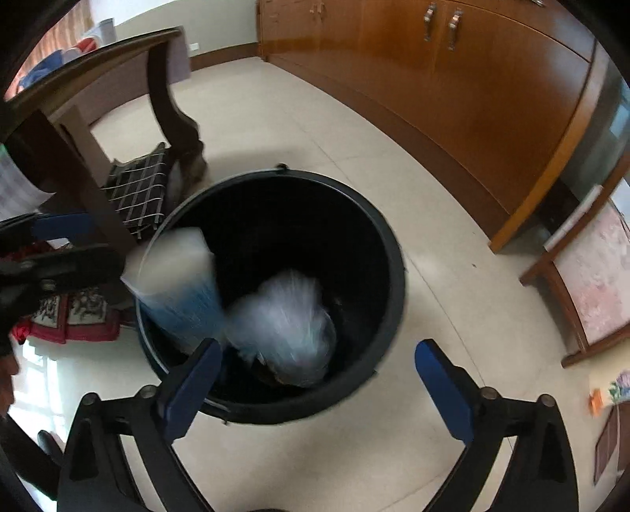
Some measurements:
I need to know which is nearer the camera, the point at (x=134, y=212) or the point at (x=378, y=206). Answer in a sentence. Out of the point at (x=134, y=212) and the point at (x=378, y=206), closest to the camera is the point at (x=134, y=212).
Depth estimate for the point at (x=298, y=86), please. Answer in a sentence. From the viewpoint of this photo, the point at (x=298, y=86) is 1039 mm away.
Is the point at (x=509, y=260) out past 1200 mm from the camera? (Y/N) N
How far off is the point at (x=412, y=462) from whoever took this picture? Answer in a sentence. Relative to the camera, the point at (x=412, y=462) sits at a depth of 284 mm.
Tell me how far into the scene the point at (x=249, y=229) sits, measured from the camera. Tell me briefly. The camera depth at the point at (x=249, y=229) is 296 mm.
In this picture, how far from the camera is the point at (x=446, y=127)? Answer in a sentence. The distance between the lens and the point at (x=446, y=127) is 491 mm.
